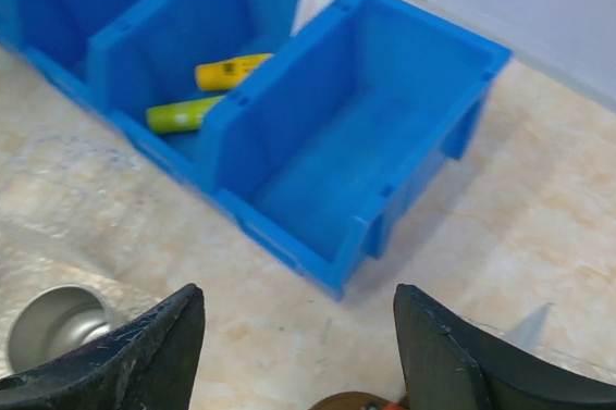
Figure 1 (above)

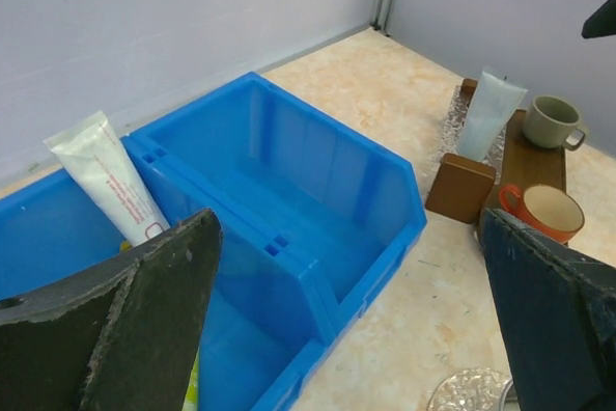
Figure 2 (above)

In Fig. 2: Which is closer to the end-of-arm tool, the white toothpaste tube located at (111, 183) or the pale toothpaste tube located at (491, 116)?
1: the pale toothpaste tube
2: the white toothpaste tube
2
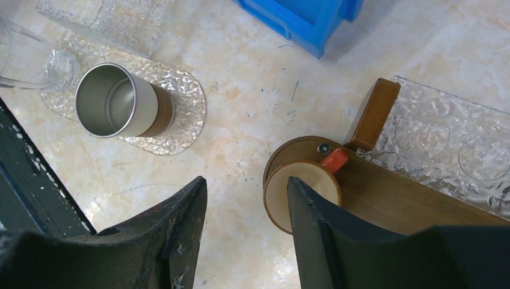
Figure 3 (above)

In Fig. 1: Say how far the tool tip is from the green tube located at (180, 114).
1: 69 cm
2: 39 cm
2
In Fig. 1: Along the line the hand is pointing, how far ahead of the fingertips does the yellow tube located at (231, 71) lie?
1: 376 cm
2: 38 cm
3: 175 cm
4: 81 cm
2
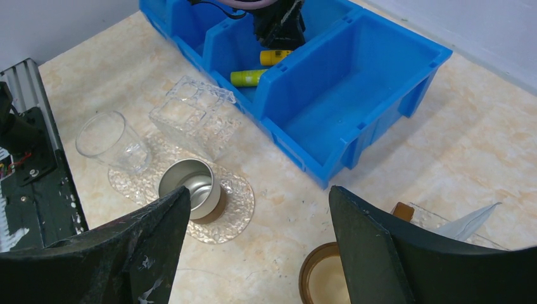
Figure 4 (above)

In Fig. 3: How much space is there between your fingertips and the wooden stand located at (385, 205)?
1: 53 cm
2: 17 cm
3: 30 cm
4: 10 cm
2
